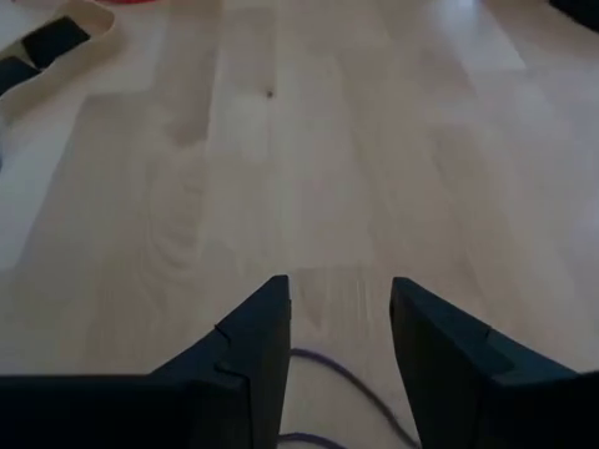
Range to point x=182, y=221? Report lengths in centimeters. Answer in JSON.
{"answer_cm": 20.6}
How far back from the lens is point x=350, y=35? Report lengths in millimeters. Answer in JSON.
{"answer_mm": 307}
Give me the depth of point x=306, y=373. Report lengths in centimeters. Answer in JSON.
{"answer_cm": 16.0}
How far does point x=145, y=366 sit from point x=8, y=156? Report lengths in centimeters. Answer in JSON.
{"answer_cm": 16.5}
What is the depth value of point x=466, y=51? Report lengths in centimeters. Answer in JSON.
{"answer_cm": 29.2}
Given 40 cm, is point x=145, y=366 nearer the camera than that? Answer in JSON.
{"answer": true}
